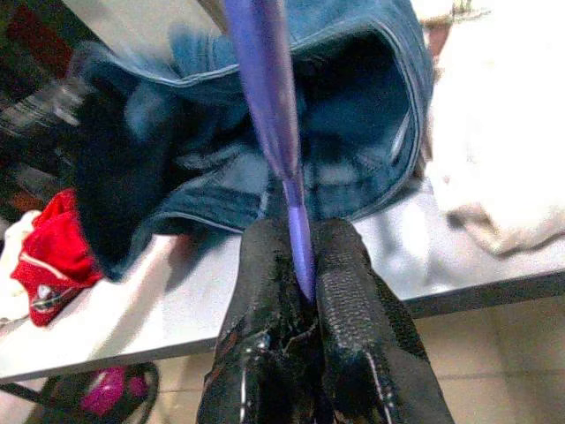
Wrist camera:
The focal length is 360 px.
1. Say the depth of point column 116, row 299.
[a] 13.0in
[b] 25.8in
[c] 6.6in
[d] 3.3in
a
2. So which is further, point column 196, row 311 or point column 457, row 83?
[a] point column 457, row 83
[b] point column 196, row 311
b
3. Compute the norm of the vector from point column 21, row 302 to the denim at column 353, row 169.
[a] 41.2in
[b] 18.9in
b
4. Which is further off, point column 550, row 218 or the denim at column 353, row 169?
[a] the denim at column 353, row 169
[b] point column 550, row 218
a
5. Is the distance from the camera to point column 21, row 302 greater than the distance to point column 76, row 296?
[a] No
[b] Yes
b
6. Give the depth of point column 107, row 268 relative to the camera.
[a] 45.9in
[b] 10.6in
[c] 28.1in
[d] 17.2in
b
